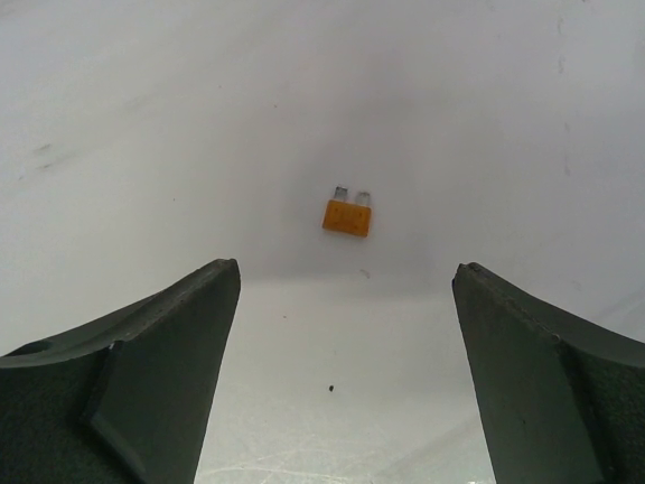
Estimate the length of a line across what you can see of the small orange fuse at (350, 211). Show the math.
Actual size ≈ 1.9 cm
Edges: (327, 206), (371, 216)
Size in pixels = √((371 - 327)² + (216 - 206)²) = 45 px
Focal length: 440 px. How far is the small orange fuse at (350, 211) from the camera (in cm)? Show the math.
Distance = focal length × actual size / size in pixels = 440 × 1.9 / 45 = 18.6 cm
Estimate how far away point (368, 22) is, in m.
0.188
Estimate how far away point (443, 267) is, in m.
0.184
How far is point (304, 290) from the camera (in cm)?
18.3
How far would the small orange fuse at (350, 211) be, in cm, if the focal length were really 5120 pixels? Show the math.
Distance = focal length × actual size / size in pixels = 5120 × 1.9 / 45 = 216.2 cm
